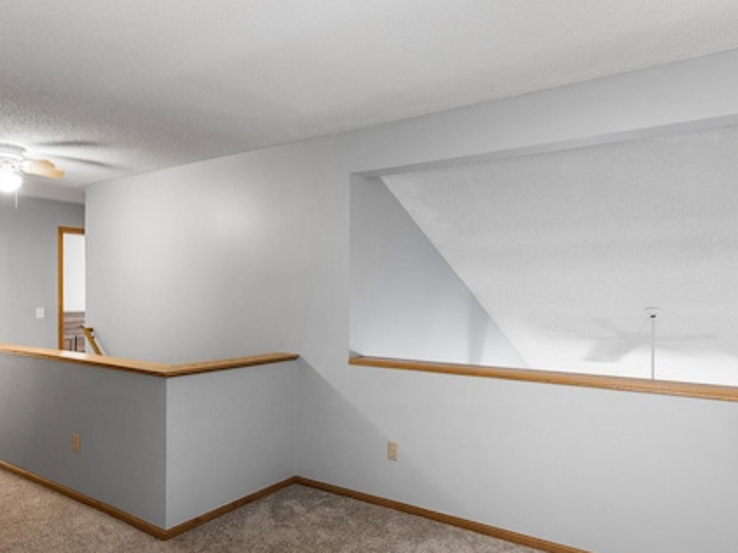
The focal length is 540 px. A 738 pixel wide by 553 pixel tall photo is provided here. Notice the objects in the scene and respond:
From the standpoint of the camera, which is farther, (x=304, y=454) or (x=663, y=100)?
(x=304, y=454)

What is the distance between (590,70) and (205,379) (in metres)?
2.62

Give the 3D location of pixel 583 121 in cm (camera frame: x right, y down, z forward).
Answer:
(107, -77, 273)

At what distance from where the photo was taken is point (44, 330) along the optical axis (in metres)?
6.03

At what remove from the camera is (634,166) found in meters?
3.13

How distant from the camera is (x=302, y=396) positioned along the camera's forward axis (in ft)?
12.4

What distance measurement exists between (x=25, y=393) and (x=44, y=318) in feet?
8.28

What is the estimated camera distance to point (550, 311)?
4.35 meters

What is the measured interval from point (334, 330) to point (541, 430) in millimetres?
1499

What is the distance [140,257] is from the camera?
4934 millimetres

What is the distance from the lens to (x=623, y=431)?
260cm

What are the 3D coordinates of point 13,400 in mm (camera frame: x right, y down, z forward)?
(-2618, 920, 3922)

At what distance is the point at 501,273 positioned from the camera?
427 centimetres

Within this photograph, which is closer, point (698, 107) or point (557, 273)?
point (698, 107)

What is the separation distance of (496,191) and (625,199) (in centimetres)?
81

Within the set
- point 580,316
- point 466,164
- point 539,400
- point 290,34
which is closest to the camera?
point 290,34

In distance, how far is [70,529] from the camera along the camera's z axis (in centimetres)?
297

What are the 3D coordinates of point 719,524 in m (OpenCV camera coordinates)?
(1.59, 1.13, 2.35)

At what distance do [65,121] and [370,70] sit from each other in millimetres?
2072

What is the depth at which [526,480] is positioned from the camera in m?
2.85

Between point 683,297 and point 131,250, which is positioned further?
point 131,250

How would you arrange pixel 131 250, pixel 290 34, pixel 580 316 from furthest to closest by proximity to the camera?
pixel 131 250
pixel 580 316
pixel 290 34

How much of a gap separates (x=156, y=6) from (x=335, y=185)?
1.74 metres
